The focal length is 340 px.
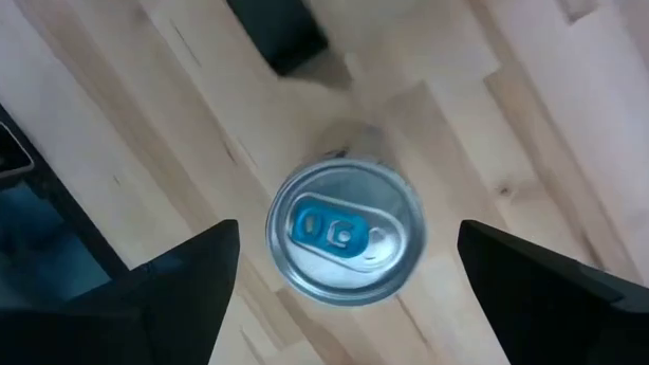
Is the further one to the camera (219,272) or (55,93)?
(55,93)

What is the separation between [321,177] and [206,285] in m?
0.049

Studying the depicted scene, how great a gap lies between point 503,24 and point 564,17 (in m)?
0.036

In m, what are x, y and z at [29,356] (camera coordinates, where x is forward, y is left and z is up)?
(0.038, 0.033, -0.019)

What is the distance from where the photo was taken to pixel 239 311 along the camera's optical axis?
0.933ft

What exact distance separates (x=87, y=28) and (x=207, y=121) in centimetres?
10.8

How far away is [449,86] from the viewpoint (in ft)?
0.733

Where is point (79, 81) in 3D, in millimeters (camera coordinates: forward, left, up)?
(251, 183, 75)

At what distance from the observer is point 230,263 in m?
0.096

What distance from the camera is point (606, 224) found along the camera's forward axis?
0.232m

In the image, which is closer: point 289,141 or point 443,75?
point 443,75

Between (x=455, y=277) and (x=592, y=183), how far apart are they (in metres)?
0.112

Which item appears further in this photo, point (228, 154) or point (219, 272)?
point (228, 154)

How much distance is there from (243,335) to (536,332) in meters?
0.263

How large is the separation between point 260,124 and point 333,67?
0.065m

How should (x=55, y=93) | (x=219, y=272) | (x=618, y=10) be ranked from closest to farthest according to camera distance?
(x=219, y=272) < (x=618, y=10) < (x=55, y=93)

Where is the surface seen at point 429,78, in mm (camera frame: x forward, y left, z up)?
(224, -69, 68)

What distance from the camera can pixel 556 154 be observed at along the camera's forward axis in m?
0.225

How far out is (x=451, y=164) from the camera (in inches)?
9.26

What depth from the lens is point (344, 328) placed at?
0.276m

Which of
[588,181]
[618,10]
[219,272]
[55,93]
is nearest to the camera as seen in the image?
[219,272]

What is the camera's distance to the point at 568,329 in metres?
0.066

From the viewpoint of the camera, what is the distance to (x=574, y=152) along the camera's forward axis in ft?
0.733
